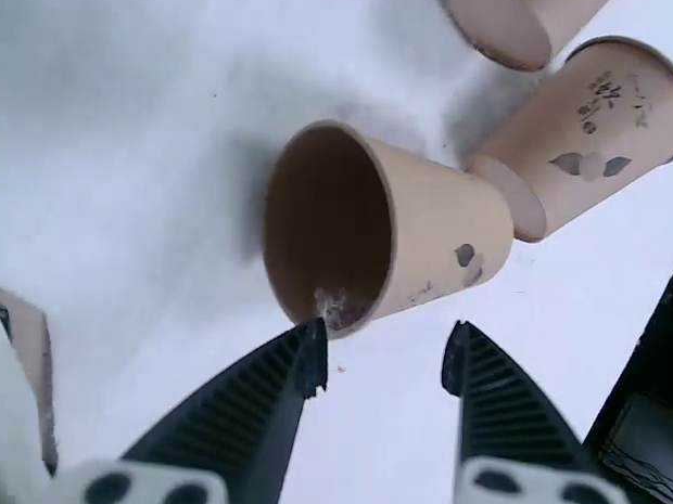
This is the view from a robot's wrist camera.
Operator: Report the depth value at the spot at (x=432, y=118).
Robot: The camera is 26.0 cm from the spot at (x=432, y=118).
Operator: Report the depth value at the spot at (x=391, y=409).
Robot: The camera is 31.2 cm from the spot at (x=391, y=409).
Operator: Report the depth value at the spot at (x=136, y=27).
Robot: The camera is 16.6 cm from the spot at (x=136, y=27).
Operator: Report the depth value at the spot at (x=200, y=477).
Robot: The camera is 7.5 cm from the spot at (x=200, y=477).
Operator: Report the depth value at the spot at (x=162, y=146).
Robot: The camera is 18.0 cm from the spot at (x=162, y=146).
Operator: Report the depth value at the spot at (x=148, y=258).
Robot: The camera is 18.9 cm from the spot at (x=148, y=258).
